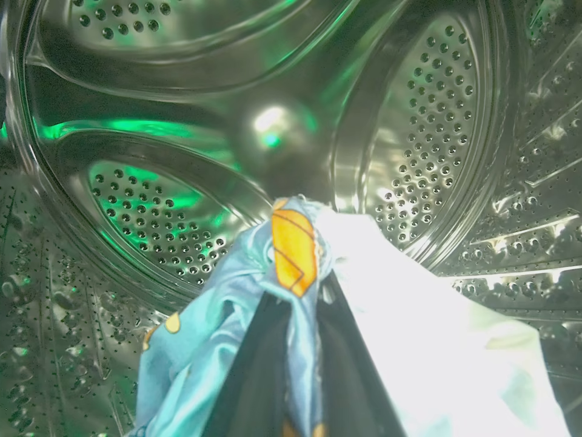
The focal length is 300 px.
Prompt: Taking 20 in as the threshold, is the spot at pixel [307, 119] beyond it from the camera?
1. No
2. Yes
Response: 1. No

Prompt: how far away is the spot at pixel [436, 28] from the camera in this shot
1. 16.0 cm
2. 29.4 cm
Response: 2. 29.4 cm

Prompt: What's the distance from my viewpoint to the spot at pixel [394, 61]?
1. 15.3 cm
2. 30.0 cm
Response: 2. 30.0 cm

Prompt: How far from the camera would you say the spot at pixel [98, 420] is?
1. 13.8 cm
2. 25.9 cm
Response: 2. 25.9 cm

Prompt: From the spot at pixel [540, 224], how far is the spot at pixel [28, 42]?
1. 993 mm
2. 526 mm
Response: 2. 526 mm

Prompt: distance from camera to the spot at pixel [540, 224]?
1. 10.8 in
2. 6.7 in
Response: 1. 10.8 in

